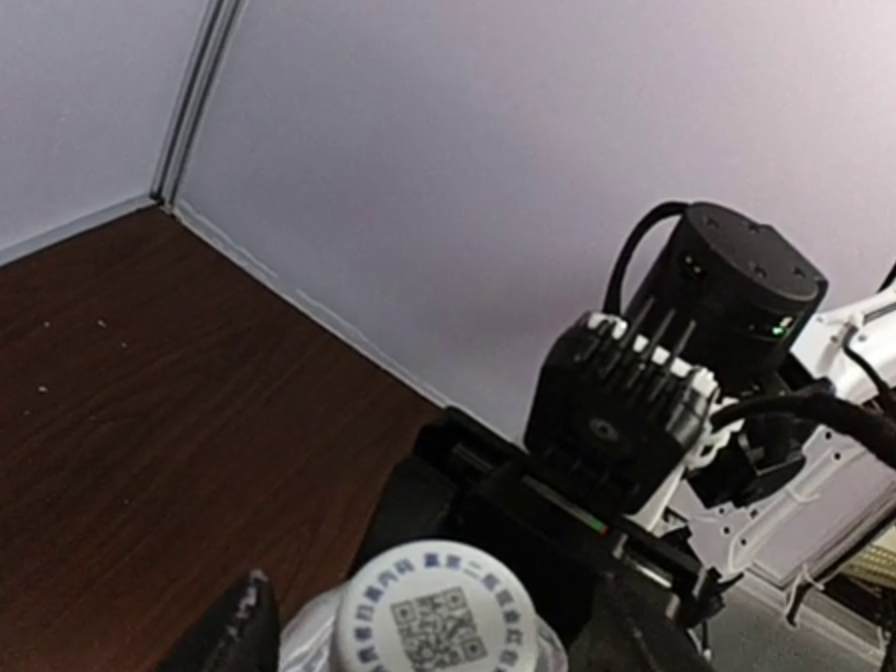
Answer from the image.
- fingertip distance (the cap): 16 mm.
